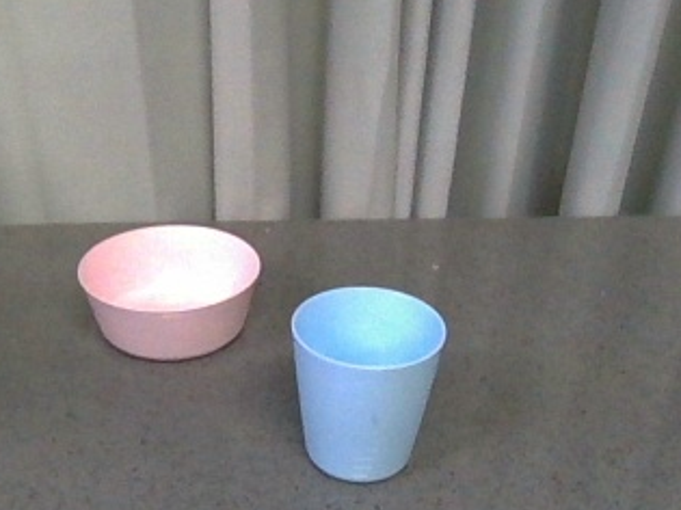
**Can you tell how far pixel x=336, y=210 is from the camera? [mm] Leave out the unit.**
761

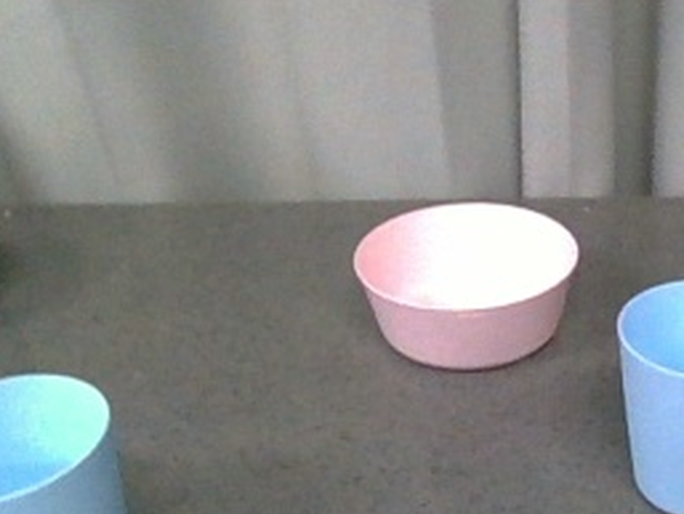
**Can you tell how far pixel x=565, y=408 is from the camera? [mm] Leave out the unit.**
512

